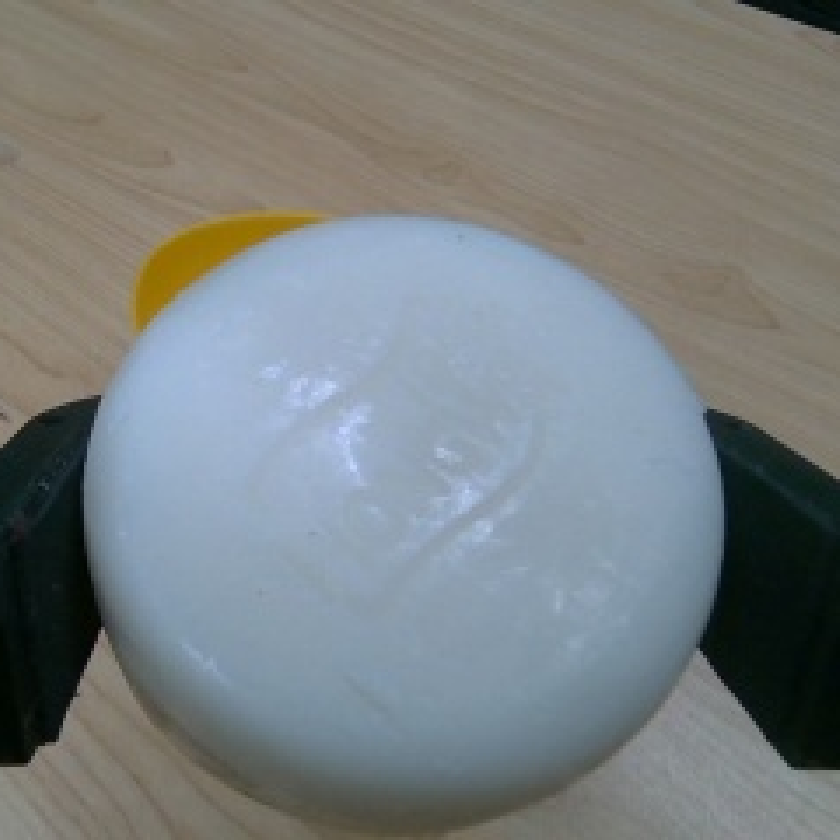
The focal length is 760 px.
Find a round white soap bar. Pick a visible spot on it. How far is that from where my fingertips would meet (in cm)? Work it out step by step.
Where the fingertips would meet: pixel (376, 478), depth ≈ 11.2 cm
Round white soap bar: pixel (404, 477), depth ≈ 7.3 cm
Forward = object depth − fingertip depth = 7.3 − 11.2 = -3.9 cm
Right of the fingertips ≈ -0.1 cm
Down from the fingertips ≈ -0.3 cm
Distance = √(forward² + right² + down²) = √((-3.9)² + (-0.1)² + (-0.3)²) = 3.9 cm
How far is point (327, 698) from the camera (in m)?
0.066
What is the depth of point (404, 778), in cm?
6.5
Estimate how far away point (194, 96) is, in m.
0.316
